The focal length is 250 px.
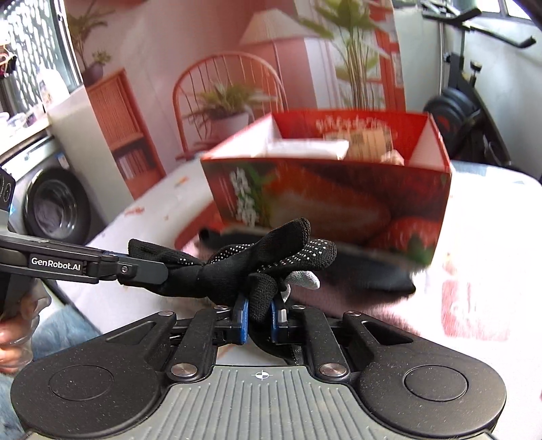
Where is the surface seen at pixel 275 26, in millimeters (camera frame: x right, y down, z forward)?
(58, -732, 653)

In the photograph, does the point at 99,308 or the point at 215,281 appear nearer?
the point at 215,281

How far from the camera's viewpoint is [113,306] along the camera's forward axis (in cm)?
33.3

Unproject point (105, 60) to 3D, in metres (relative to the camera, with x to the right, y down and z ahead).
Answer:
(-0.591, -0.679, 0.659)

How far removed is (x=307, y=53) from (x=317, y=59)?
0.045 metres

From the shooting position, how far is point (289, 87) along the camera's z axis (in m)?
0.806

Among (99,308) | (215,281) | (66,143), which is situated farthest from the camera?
(66,143)

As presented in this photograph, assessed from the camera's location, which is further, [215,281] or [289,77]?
[289,77]

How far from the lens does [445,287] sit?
0.744 ft

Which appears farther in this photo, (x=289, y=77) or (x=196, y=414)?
(x=289, y=77)

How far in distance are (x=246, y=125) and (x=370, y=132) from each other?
2.001 ft

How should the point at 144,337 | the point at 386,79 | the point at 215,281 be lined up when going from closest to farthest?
the point at 144,337, the point at 215,281, the point at 386,79

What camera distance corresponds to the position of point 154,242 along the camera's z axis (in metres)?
0.443

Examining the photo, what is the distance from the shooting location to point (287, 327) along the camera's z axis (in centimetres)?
9.6

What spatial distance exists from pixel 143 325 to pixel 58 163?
1570mm

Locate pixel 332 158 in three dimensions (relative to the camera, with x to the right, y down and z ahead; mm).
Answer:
(74, -77, 237)

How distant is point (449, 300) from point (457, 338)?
49 mm

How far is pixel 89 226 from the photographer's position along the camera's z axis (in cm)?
127.0

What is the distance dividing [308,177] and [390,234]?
0.112m

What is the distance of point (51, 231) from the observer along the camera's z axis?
1100mm

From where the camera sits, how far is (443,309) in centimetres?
20.9

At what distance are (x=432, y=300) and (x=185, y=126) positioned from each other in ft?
3.127

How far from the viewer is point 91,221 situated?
132.0cm
